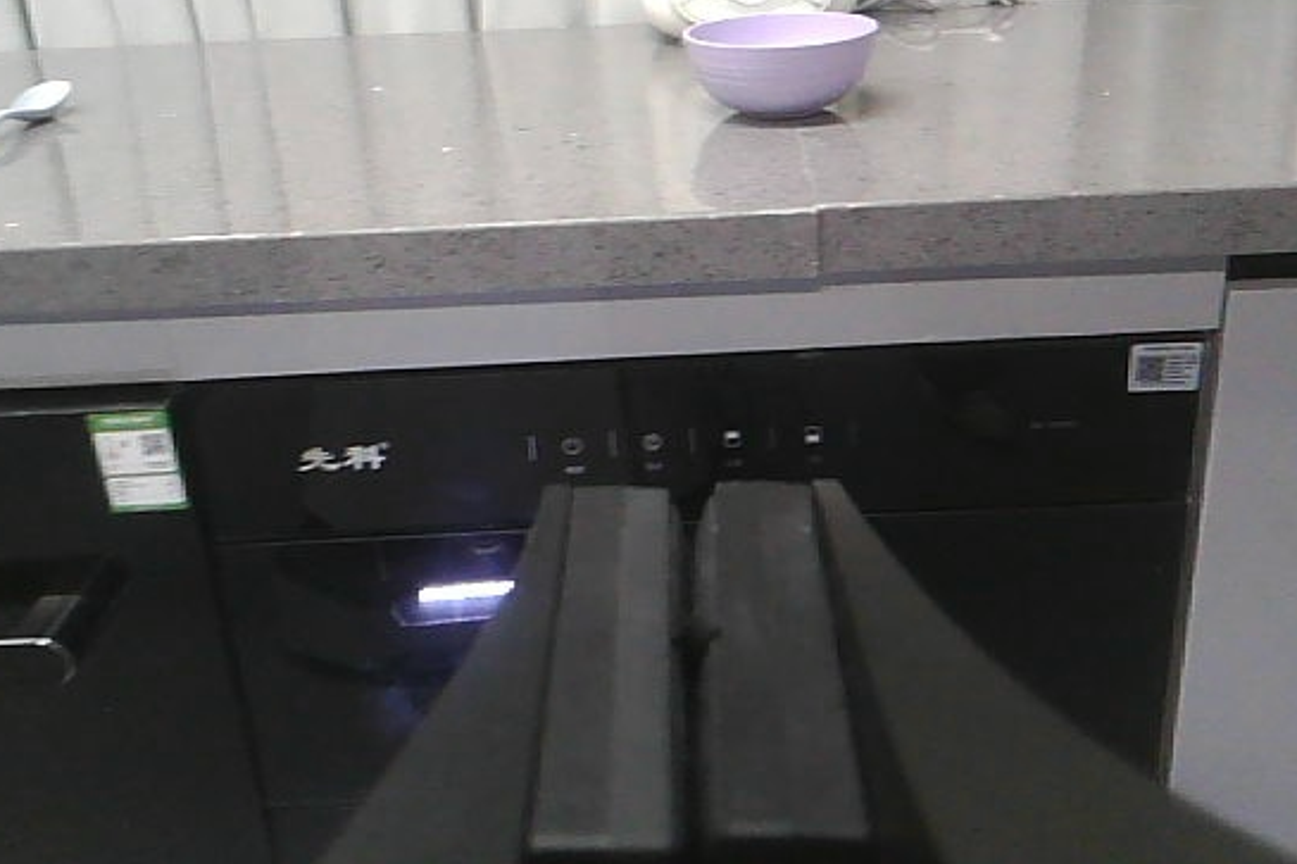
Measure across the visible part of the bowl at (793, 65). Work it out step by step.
Physical size ~ 11.5 cm
Edges: (693, 65), (865, 65)
Apparent size = 865 - 693 = 172 px
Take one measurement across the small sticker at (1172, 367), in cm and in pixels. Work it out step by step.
Physical size ~ 4.0 cm
Edges: (1129, 367), (1200, 367)
Apparent size = 1200 - 1129 = 71 px
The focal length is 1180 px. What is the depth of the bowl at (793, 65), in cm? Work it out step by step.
Distance = focal length * physical size / apparent size = 1180 * 11.5 / 172 = 78.9 cm
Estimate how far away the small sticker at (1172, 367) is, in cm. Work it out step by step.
Distance = focal length * physical size / apparent size = 1180 * 4.0 / 71 = 66.5 cm
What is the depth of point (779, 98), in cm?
78.2
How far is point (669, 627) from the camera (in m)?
0.093
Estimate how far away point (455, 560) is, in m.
0.728
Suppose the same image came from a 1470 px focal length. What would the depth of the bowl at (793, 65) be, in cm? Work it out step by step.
Distance = focal length * physical size / apparent size = 1470 * 11.5 / 172 = 98.3 cm
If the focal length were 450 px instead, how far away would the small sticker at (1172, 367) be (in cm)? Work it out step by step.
Distance = focal length * physical size / apparent size = 450 * 4.0 / 71 = 25.4 cm
